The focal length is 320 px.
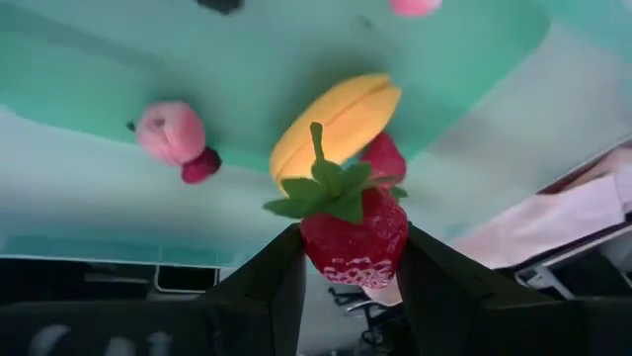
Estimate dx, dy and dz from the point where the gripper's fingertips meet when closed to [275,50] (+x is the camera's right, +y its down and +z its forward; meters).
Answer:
(-0.031, -0.081, 0.043)

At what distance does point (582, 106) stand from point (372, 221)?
0.756 ft

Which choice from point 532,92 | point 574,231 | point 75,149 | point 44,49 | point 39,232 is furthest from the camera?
point 574,231

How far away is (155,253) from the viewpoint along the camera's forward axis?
0.803ft

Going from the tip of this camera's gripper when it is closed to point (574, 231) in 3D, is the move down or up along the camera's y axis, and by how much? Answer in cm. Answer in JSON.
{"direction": "down", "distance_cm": 3.7}

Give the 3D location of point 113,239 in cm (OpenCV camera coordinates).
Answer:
(-15.9, 4.5, 24.5)

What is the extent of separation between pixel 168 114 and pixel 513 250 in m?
0.375

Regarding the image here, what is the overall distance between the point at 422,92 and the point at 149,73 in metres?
0.146

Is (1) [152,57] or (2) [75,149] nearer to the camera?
(1) [152,57]

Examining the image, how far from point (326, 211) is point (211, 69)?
10.2 cm

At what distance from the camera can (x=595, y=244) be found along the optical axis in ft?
1.361

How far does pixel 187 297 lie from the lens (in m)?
0.236

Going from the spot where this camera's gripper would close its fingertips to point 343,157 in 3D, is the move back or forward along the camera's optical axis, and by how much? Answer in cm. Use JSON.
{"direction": "forward", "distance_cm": 6.4}

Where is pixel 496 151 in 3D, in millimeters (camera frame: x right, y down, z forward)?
(140, -23, 252)

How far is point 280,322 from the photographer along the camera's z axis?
0.220 feet

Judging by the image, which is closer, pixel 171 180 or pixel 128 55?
pixel 128 55

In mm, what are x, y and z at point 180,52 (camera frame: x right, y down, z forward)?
(-63, -58, 145)

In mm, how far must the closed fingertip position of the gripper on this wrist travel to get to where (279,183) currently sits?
86

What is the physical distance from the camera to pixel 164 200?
225mm

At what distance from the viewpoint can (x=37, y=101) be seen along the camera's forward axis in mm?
150

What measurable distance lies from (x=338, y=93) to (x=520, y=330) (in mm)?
141

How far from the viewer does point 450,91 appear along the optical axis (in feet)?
0.630

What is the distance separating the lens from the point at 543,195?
0.315 metres

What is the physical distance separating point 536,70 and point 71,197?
0.302 meters

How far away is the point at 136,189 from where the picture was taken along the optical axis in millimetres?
212

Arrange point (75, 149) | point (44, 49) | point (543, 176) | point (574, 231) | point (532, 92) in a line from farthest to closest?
point (574, 231)
point (543, 176)
point (532, 92)
point (75, 149)
point (44, 49)

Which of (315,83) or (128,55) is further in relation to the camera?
(315,83)
